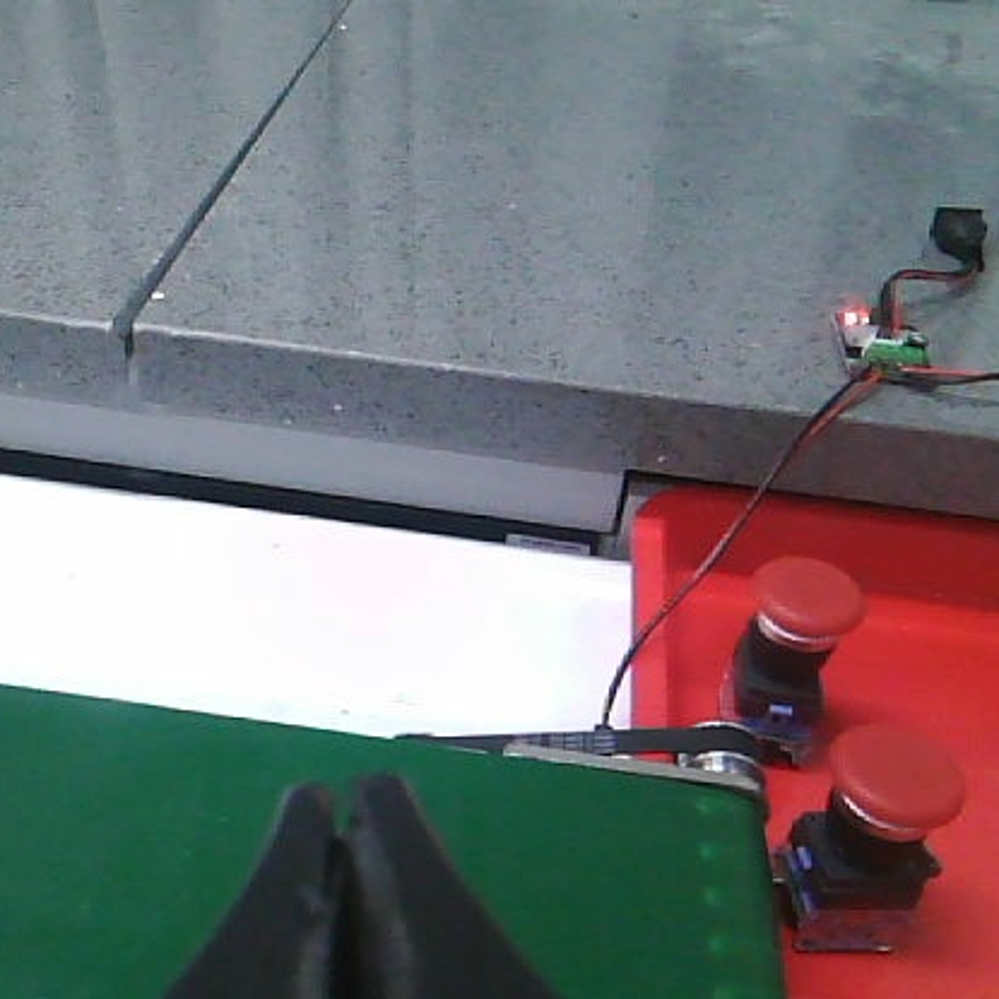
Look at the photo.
Query: Hit the red button at pixel x=812, y=600 from its left side, as seen in the image: would it move toward the picture's middle?
Result: no
Query: Someone facing the camera is told to glance toward the red tray at pixel x=983, y=648. With 12 o'clock straight ahead, should they glance nearer 9 o'clock or 3 o'clock?
Result: 9 o'clock
